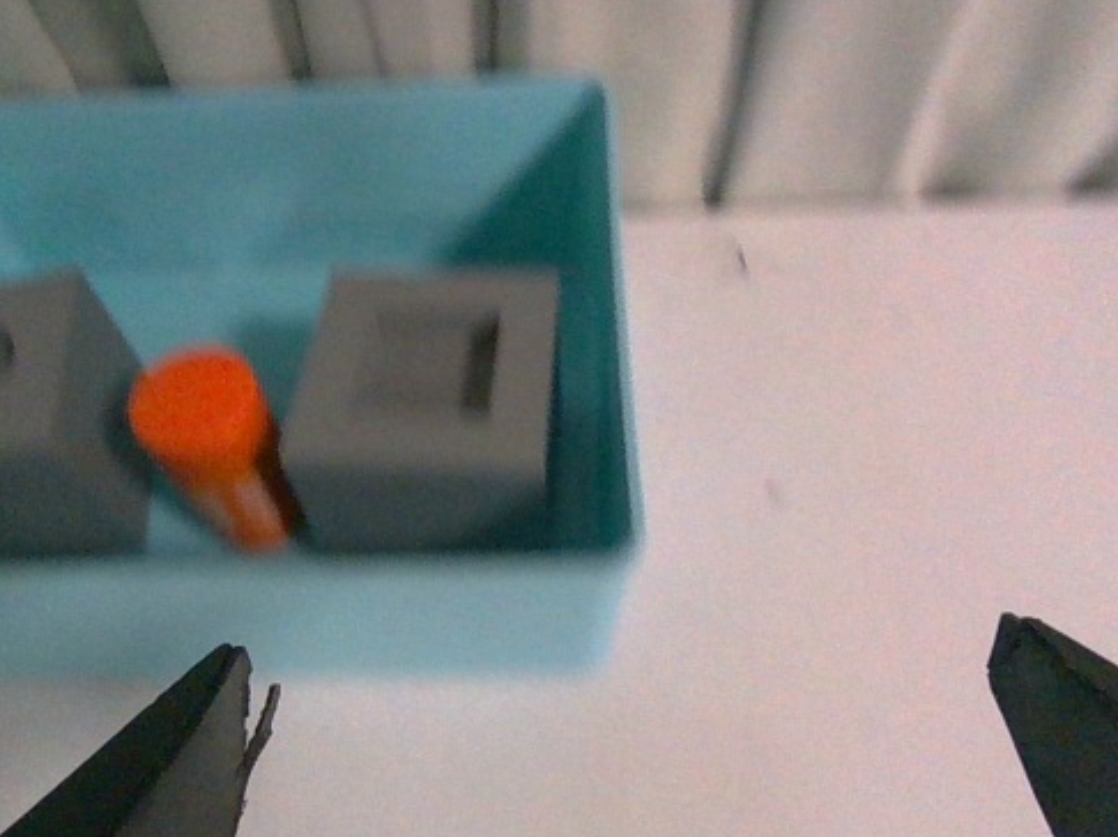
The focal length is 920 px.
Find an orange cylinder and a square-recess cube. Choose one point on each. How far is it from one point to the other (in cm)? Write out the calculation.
Orange cylinder: pixel (198, 408), depth ≈ 31.6 cm
Square-recess cube: pixel (419, 419), depth ≈ 30.9 cm
Offset in the image plane ≈ 7.7 cm
Depth offset = 31.6 - 30.9 = 0.7 cm
Total distance = √(offset in the image plane² + depth offset²) = √(7.7² + 0.7²) = 7.7 cm
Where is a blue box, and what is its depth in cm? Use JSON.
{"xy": [5, 208], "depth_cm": 45.1}
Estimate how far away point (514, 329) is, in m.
0.329
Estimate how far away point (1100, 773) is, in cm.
8.3
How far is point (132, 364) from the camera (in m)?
0.384
